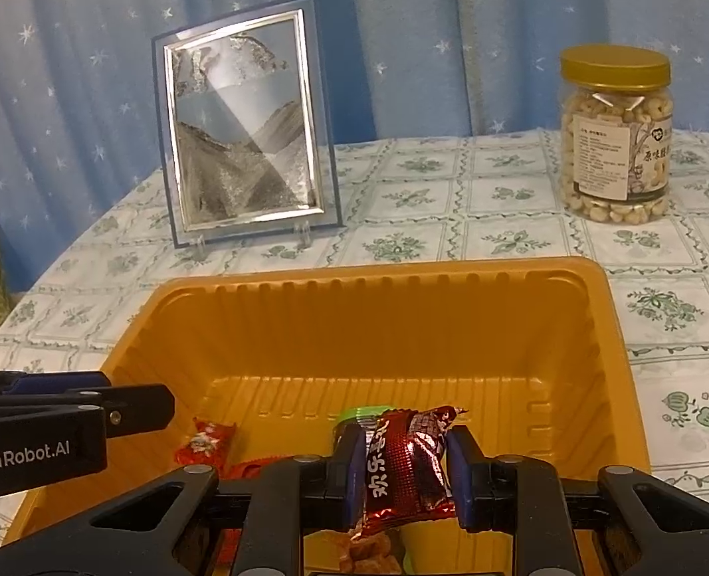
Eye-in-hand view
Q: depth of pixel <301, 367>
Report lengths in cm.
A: 30.7 centimeters or so.
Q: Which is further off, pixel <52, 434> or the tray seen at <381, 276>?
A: The tray seen at <381, 276>, by depth.
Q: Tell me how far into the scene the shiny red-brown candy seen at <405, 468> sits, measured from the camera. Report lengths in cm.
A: I'd estimate 12.7 centimeters.
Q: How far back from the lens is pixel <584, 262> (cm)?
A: Estimated at 23.8 centimeters.
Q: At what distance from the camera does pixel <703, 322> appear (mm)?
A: Its depth is about 264 millimeters.
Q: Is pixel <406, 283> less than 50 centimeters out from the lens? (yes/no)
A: Yes.
